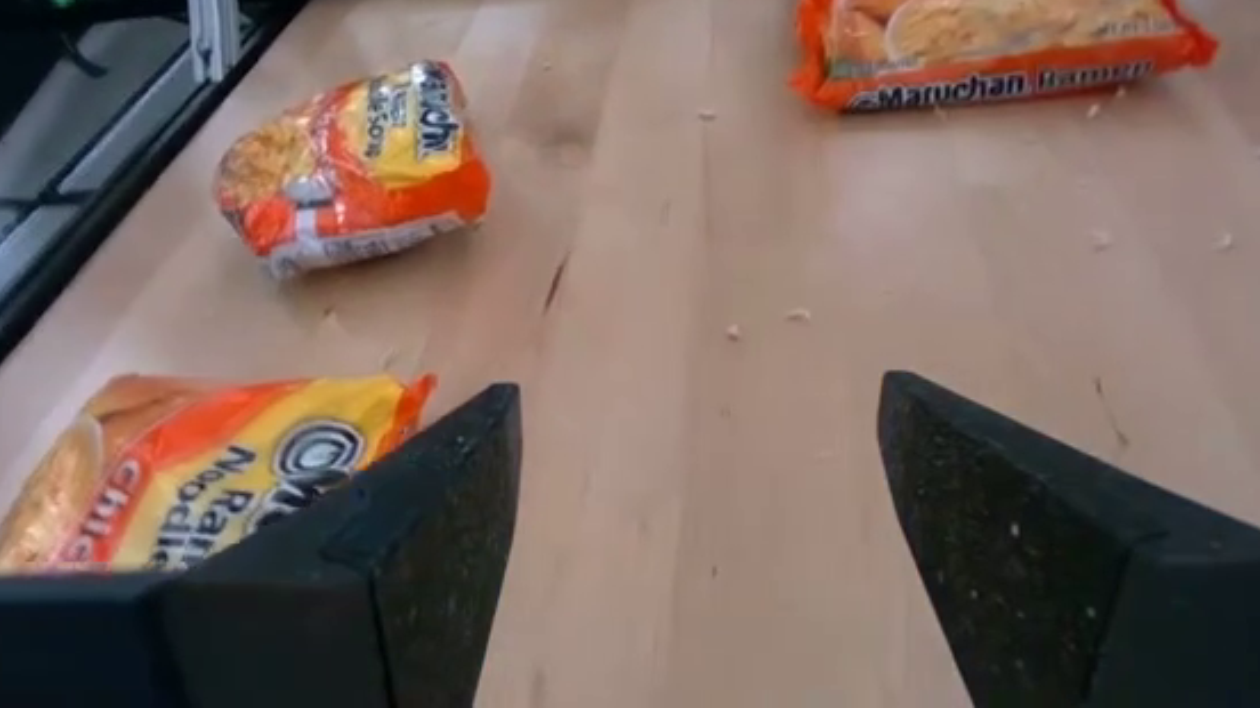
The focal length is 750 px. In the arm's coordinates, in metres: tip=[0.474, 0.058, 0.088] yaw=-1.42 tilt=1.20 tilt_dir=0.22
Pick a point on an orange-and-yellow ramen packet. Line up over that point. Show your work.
Orange-and-yellow ramen packet: pixel (190, 460)
Spot straight below the gripper: (740, 666)
Error right in the picture ≈ -0.129 m
Error up in the picture ≈ 0.041 m
Picture right, in the arm's axes = (cos(yaw), sin(yaw)) = (cos(-1.42), sin(-1.42)) = (0.150, -0.989)
Picture up, in the arm's axes = (-sin(yaw), cos(yaw)) = (0.989, 0.150)
Move = error right × picture right + error up × picture up = -0.129 × (0.150, -0.989) + 0.041 × (0.989, 0.150) = (0.021, 0.134) m
Target = tip + move = (0.474, 0.058) + (0.021, 0.134) = (0.495, 0.192) m
Distance to move = √(0.021² + 0.134²) = 0.136 m
Lined up to begin with (within 0.02 m)? 0.136 ≥ 0.02, so no
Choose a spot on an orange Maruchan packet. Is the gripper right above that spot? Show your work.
Orange Maruchan packet: pixel (1012, 7)
Spot straight below the gripper: (740, 666)
Error right in the picture ≈ 0.130 m
Error up in the picture ≈ 0.213 m
Picture right, in the arm's axes = (cos(yaw), sin(yaw)) = (cos(-1.42), sin(-1.42)) = (0.150, -0.989)
Picture up, in the arm's axes = (-sin(yaw), cos(yaw)) = (0.989, 0.150)
Move = error right × picture right + error up × picture up = 0.130 × (0.150, -0.989) + 0.213 × (0.989, 0.150) = (0.230, -0.097) m
Target = tip + move = (0.474, 0.058) + (0.230, -0.097) = (0.704, -0.039) m
Distance to move = √(0.230² + (-0.097)²) = 0.250 m
Lined up (within 0.02 m)? 0.250 ≥ 0.02, so no
